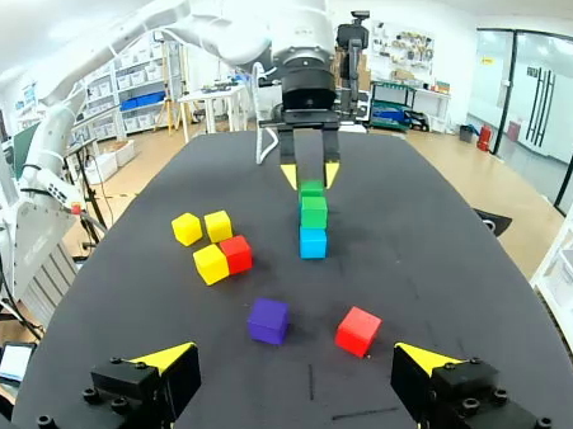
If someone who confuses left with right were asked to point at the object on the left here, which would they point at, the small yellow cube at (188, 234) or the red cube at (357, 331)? The red cube
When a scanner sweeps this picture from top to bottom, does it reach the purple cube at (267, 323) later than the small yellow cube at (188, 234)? Yes
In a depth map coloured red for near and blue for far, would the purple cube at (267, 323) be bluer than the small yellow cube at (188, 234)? No
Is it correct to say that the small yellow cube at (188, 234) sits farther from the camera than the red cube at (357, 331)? Yes
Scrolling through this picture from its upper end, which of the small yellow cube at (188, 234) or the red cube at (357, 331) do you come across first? The small yellow cube
